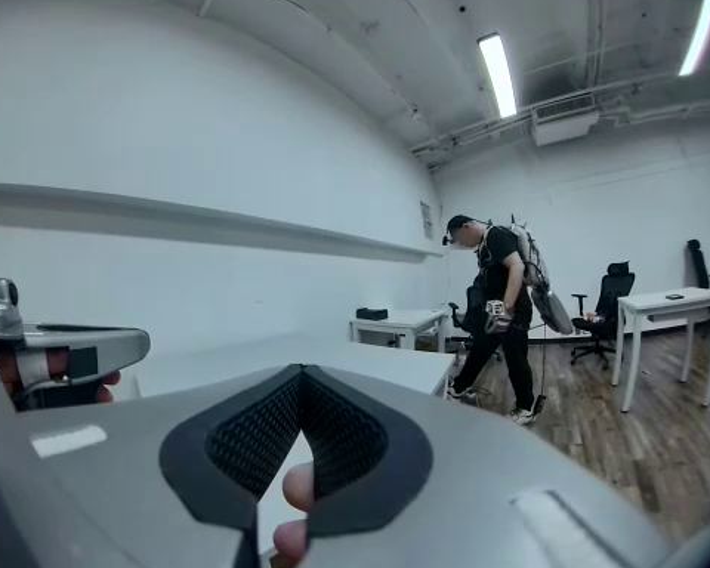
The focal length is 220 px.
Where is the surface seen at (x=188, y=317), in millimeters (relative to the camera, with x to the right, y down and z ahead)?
(-819, 189, 925)

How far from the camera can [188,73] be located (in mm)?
708

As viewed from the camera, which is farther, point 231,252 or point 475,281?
point 475,281

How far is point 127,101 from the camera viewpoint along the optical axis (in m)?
0.497

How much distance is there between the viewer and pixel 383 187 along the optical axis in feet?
7.283

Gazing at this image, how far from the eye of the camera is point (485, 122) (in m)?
2.305

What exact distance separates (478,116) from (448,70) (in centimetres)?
96.6

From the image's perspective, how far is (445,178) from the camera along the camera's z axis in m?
3.511

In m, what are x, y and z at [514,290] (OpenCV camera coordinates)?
(0.912, 0.054, 1.198)

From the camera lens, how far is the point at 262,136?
1124 millimetres

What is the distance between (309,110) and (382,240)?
4.299 ft

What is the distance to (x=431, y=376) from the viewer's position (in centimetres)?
72.7

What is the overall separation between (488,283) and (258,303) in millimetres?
1456

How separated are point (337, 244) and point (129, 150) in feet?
5.061

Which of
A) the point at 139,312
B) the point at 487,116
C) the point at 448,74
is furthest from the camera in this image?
the point at 487,116

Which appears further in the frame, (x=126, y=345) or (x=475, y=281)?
(x=475, y=281)

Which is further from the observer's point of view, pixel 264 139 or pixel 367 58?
pixel 367 58

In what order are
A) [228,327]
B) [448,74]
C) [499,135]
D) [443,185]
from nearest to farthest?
[228,327] → [448,74] → [499,135] → [443,185]

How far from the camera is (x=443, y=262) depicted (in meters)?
3.668

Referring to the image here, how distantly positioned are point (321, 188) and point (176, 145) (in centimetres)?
98.7

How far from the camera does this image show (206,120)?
838 millimetres

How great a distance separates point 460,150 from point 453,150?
0.603ft

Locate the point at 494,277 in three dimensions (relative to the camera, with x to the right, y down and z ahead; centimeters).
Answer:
(89.6, -2.7, 136.9)
